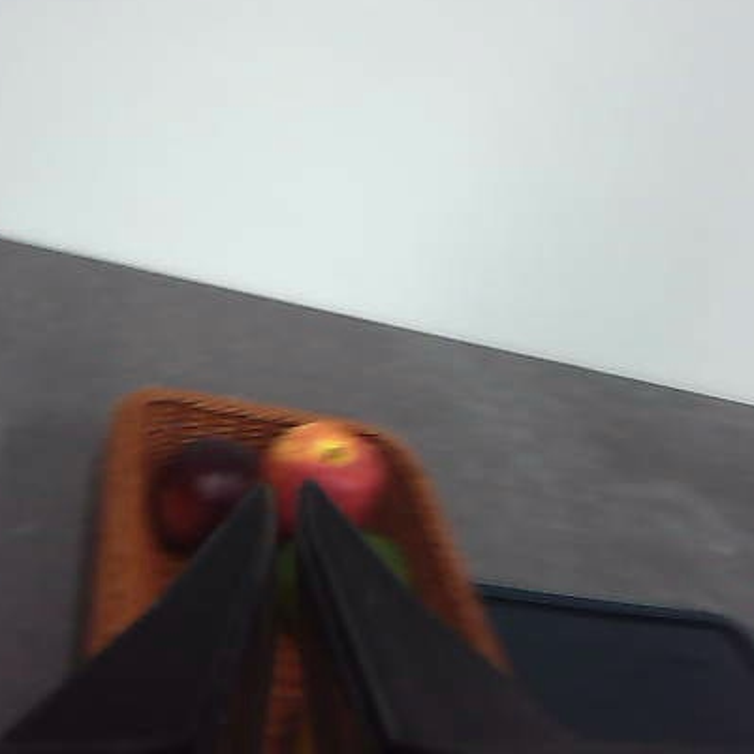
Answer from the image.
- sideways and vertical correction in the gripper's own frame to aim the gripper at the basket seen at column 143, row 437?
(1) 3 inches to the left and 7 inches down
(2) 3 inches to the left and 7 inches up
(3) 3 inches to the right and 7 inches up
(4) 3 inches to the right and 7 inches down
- (1) 3 inches to the left and 7 inches down
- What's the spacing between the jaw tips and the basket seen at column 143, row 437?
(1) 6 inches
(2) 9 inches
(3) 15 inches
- (3) 15 inches
